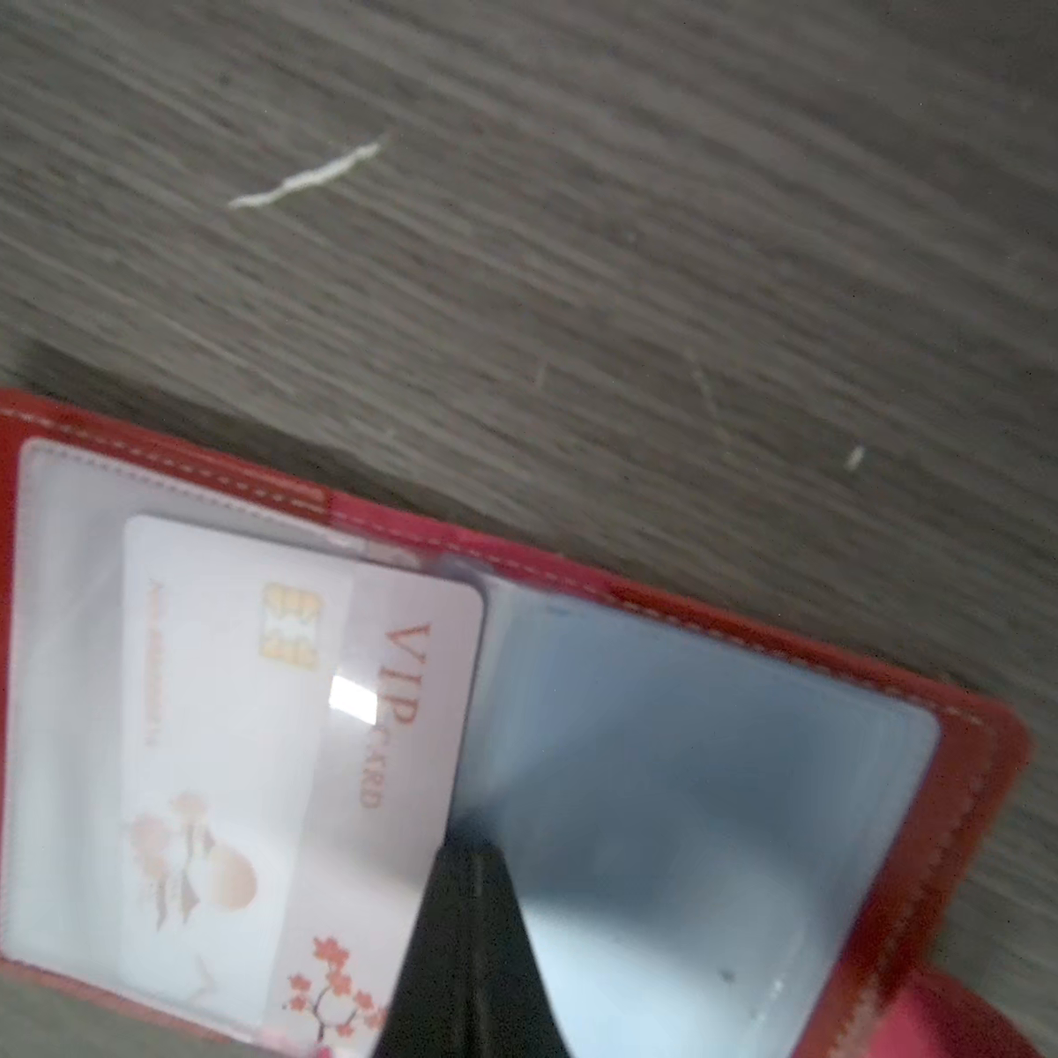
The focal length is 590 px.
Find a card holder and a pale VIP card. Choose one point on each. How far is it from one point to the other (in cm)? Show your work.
Card holder: at (737, 795), depth: about 8.7 cm
Pale VIP card: at (296, 659), depth: about 9.1 cm
Offset in the image plane: about 6.8 cm
Depth offset = 9.1 - 8.7 = 0.4 cm
Distance = sqrt(offset in the image plane^2 + depth offset^2) = sqrt(6.8^2 + 0.4^2) = 6.8 cm
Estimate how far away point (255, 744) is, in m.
0.094
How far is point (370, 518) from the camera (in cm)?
8.6
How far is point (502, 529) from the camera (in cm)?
8.8
